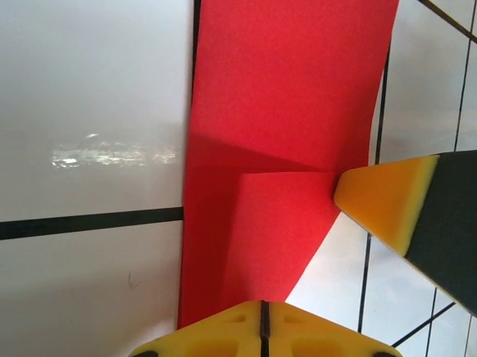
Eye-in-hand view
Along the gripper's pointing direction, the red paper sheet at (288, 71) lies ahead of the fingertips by 2.1 inches.
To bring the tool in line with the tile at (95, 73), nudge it left.
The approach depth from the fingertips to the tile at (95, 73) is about 0.5 inches.
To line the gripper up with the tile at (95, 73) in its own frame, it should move 1.6 inches to the left and 2.6 inches up.
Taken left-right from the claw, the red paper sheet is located 0.3 inches to the right.
